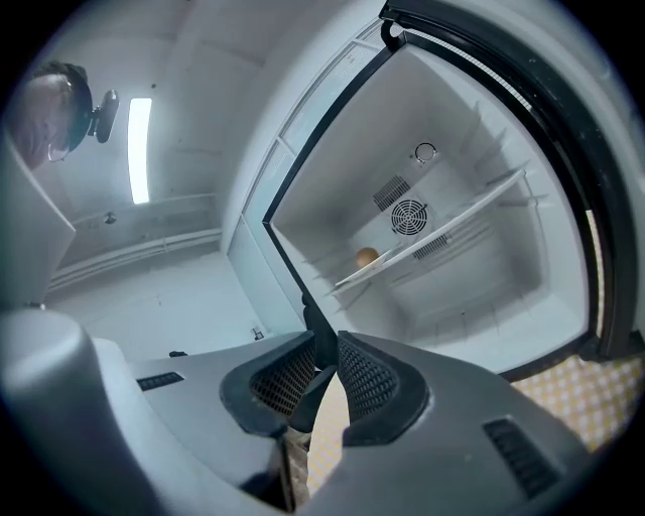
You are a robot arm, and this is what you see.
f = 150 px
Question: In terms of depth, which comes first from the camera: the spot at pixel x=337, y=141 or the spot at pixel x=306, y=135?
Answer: The closer one is the spot at pixel x=337, y=141.

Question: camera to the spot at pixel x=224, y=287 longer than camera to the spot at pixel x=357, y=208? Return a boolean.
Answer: True

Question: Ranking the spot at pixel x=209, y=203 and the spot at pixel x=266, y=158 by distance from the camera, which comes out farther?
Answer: The spot at pixel x=209, y=203, by depth.

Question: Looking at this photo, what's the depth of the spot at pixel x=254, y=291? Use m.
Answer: Maybe 2.24 m.

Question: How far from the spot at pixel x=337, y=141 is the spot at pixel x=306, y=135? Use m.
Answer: 1.21 m

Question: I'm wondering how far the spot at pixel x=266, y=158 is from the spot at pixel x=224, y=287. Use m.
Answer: About 2.16 m, straight-line.

